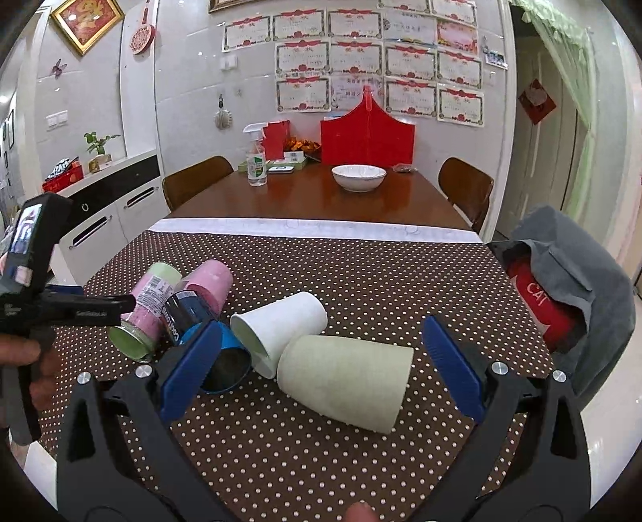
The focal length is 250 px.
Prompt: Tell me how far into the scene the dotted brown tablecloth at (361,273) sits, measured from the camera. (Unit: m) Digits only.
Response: 0.391

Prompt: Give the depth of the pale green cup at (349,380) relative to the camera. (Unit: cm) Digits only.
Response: 16.6

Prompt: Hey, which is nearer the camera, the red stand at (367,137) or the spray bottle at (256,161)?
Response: spray bottle

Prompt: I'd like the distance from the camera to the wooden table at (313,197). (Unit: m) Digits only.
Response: 0.699

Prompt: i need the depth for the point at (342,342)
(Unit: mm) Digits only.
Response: 197

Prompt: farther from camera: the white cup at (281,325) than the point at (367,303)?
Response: No.

